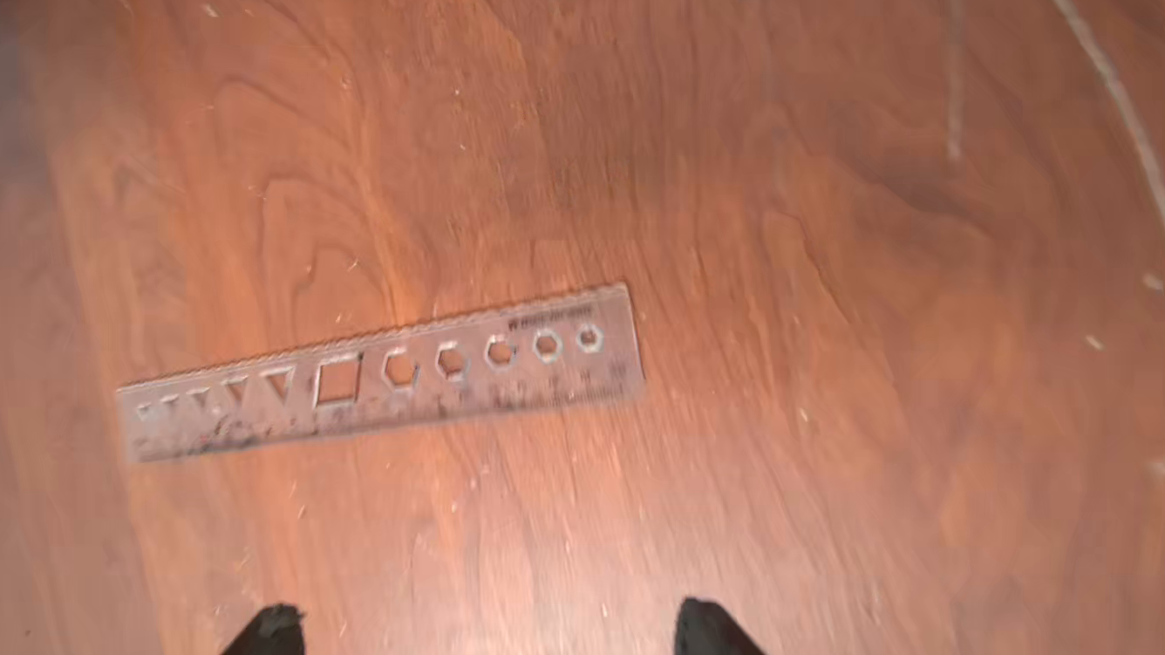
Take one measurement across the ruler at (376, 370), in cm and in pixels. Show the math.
Physical span ≈ 3.0 cm
Edges: (369, 335), (387, 426)
Span in the image = √((387 − 369)² + (426 − 335)²) = 93 px
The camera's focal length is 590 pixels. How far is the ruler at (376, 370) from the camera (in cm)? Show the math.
Distance = focal length × physical span ÷ span in the image = 590 × 3.0 ÷ 93 = 19.0 cm
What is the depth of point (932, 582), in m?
0.15
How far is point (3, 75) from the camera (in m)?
0.25
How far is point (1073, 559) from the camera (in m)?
0.14
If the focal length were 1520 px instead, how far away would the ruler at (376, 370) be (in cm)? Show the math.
Distance = focal length × physical span ÷ span in the image = 1520 × 3.0 ÷ 93 = 49.0 cm
